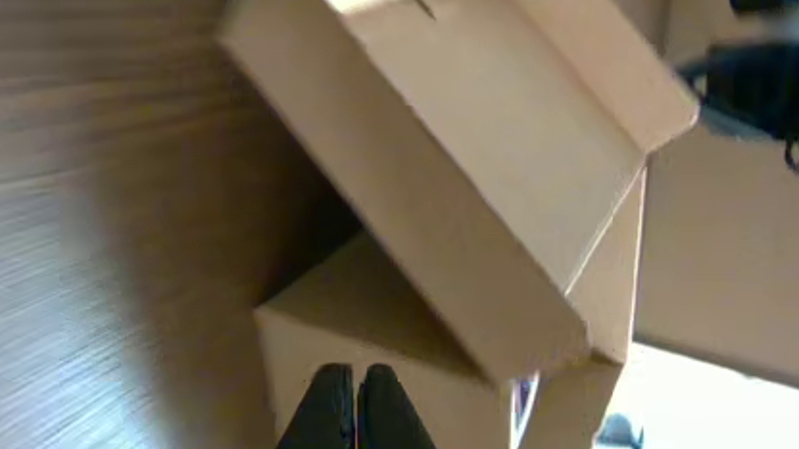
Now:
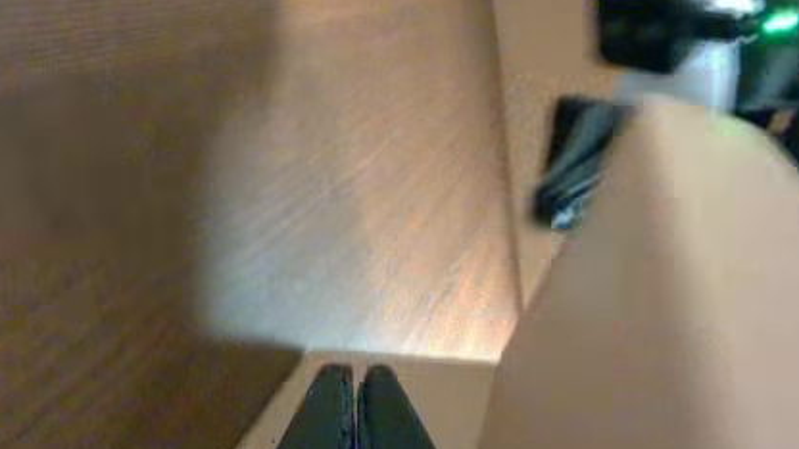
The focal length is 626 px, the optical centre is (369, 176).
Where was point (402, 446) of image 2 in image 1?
on the gripper
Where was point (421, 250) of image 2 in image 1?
hidden
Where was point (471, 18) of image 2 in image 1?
out of view
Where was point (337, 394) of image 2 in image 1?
on the gripper
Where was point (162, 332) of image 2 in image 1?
hidden
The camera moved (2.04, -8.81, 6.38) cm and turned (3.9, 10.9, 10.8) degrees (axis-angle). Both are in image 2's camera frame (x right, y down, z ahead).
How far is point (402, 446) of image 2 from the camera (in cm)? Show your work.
In image 1: it moves with the camera, so can't triangulate
Depth by eye ≈ 6.7 cm
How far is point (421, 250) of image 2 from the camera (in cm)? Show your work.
In image 1: hidden, so can't triangulate
Depth by eye ≈ 50.5 cm
